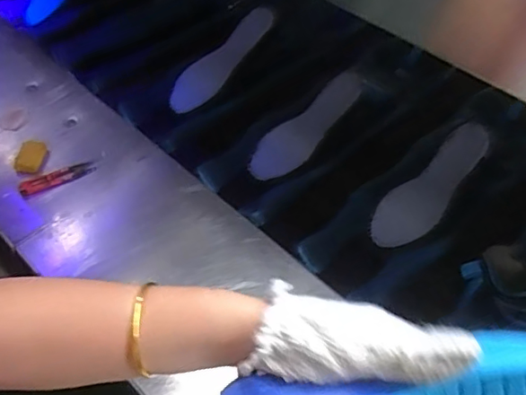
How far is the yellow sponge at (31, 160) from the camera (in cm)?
75.1
